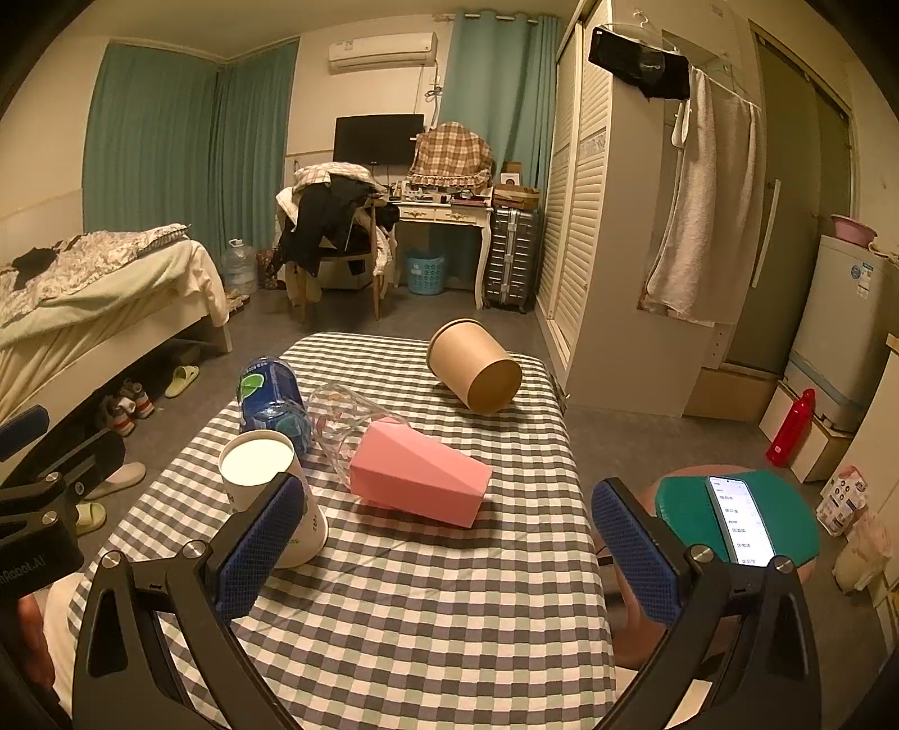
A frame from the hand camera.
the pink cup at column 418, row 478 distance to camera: 9.2 inches.
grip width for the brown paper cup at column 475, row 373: 3.0 inches.
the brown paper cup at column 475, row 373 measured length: 4.7 inches.
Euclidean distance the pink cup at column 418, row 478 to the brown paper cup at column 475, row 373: 6.1 inches.
